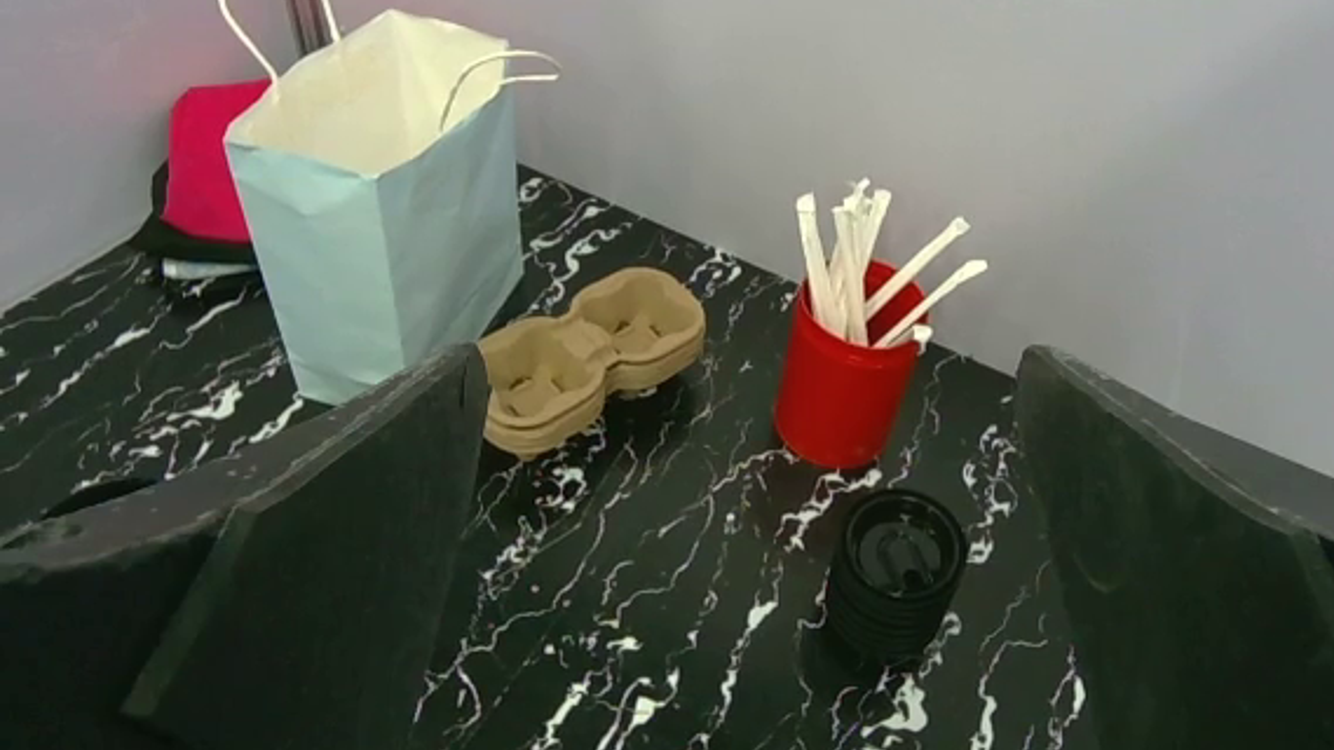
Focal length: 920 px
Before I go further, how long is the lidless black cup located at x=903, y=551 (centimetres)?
approximately 12.2 cm
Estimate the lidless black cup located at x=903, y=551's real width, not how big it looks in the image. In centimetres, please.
approximately 8.4 cm
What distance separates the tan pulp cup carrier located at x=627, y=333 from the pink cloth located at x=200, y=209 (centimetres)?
approximately 43.3 cm
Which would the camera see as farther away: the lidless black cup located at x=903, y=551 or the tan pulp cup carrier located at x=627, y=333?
the tan pulp cup carrier
